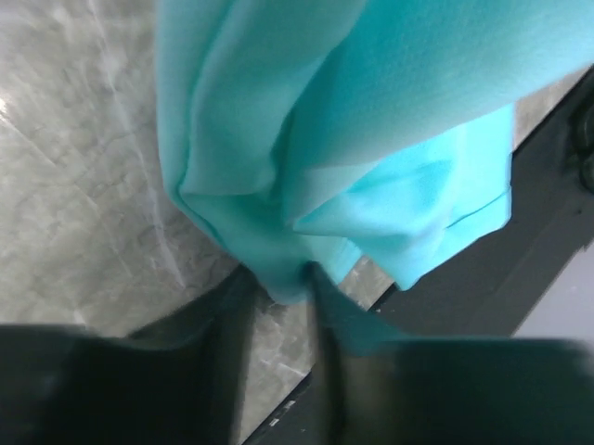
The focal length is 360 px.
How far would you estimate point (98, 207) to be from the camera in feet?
0.399

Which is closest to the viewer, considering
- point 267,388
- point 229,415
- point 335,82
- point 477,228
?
point 335,82

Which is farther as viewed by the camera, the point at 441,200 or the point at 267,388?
the point at 267,388

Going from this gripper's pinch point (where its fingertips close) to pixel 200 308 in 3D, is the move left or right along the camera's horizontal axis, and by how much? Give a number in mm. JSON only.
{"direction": "left", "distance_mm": 18}

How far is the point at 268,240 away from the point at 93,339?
0.090m

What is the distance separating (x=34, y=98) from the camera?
107 millimetres

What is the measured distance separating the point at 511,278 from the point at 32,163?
271 millimetres

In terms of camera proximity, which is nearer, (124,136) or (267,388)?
(124,136)

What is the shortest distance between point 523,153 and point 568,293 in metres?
0.145

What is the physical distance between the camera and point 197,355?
65 mm

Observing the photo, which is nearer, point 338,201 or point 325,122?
point 325,122

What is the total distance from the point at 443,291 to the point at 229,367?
15.9 centimetres

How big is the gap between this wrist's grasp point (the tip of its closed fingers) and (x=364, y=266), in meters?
0.054

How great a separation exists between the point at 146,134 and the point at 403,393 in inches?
4.72

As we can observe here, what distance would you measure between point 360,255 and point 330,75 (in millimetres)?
116

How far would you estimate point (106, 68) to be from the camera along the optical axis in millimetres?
114

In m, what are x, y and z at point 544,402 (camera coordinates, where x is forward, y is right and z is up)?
(0.030, 0.021, -0.015)

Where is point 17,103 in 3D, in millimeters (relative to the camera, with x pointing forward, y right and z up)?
(106, -82, 36)

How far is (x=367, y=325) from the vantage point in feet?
0.267

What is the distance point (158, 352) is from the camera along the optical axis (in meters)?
0.047

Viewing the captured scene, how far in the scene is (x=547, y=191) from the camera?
0.245 m

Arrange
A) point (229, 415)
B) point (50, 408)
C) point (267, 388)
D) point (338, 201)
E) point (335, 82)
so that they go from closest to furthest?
point (50, 408) < point (335, 82) < point (229, 415) < point (338, 201) < point (267, 388)

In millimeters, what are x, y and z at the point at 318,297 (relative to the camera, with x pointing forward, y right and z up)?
(102, 6, -20)

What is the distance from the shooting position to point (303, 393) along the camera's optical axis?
0.598ft

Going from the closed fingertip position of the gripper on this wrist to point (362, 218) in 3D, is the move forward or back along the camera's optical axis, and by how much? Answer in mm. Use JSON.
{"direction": "back", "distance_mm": 28}

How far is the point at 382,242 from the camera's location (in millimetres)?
141

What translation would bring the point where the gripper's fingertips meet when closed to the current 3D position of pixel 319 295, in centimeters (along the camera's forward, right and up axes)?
(-4.6, 1.3, -0.2)
